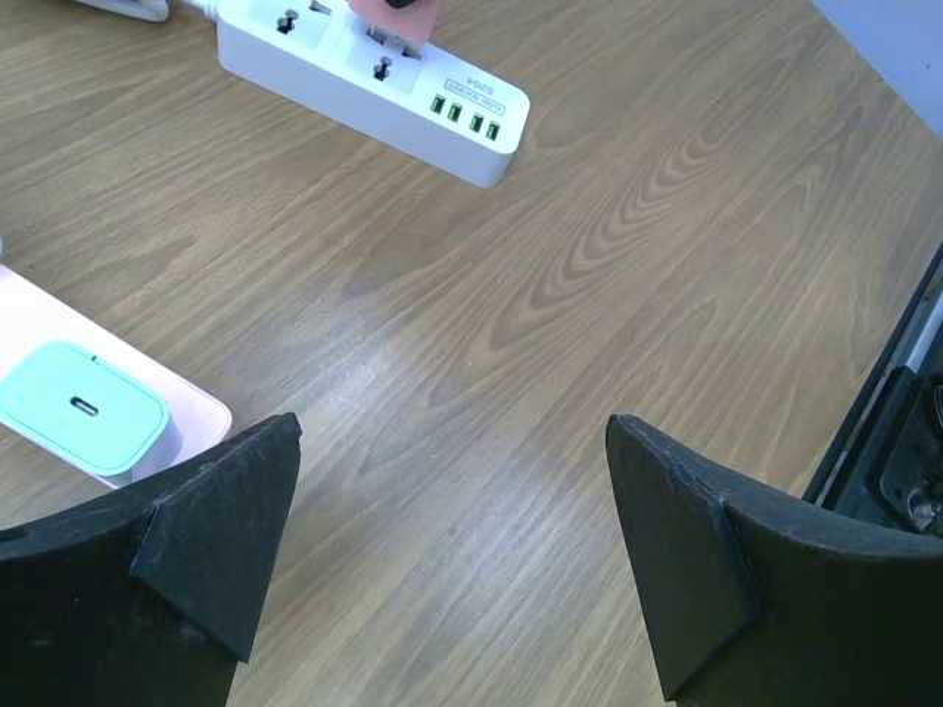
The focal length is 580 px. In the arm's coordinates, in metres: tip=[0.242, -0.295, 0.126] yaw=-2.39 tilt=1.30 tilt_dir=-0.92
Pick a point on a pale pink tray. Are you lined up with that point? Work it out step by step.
Pale pink tray: pixel (34, 317)
Where the gripper would land, going straight down: (378, 495)
Offset right in the picture ≈ -0.131 m
Offset up in the picture ≈ 0.051 m
Picture right, in the arm's axes = (cos(yaw), sin(yaw)) = (cos(-2.39), sin(-2.39)) = (-0.731, -0.683)
Picture up, in the arm's axes = (-sin(yaw), cos(yaw)) = (0.683, -0.731)
Move = offset right * picture right + offset up * picture up = -0.131 * (-0.731, -0.683) + 0.051 * (0.683, -0.731) = (0.131, 0.052) m
Target = tip + move = (0.242, -0.295) + (0.131, 0.052) = (0.373, -0.243) m
Length of the move = sqrt(0.131^2 + 0.052^2) = 0.141 m
Lined up (within 0.02 m)? 0.141 >= 0.02, so no
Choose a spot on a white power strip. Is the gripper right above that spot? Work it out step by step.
White power strip: pixel (417, 99)
Where the gripper would land, going straight down: (378, 495)
Offset right in the picture ≈ 0.001 m
Offset up in the picture ≈ 0.190 m
Picture right, in the arm's axes = (cos(yaw), sin(yaw)) = (cos(-2.39), sin(-2.39)) = (-0.731, -0.683)
Picture up, in the arm's axes = (-sin(yaw), cos(yaw)) = (0.683, -0.731)
Move = offset right * picture right + offset up * picture up = 0.001 * (-0.731, -0.683) + 0.190 * (0.683, -0.731) = (0.129, -0.140) m
Target = tip + move = (0.242, -0.295) + (0.129, -0.140) = (0.371, -0.435) m
Length of the move = sqrt(0.129^2 + (-0.140)^2) = 0.190 m
Lined up (within 0.02 m)? 0.190 >= 0.02, so no
